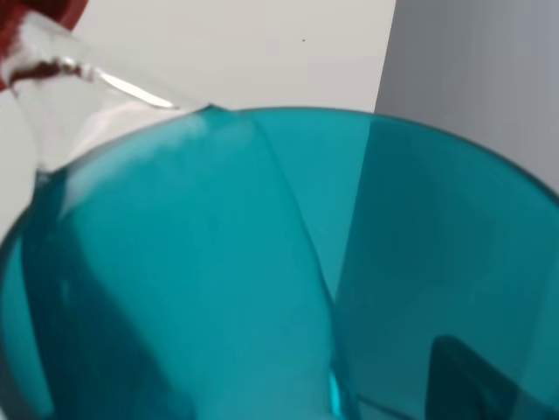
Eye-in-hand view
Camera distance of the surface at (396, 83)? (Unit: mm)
522
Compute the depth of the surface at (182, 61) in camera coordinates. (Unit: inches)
9.6
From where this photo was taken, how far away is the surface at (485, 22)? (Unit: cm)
48.3
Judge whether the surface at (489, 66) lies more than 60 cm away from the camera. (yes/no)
no
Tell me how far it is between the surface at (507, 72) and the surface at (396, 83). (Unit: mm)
99
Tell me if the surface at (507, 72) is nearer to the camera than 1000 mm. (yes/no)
yes
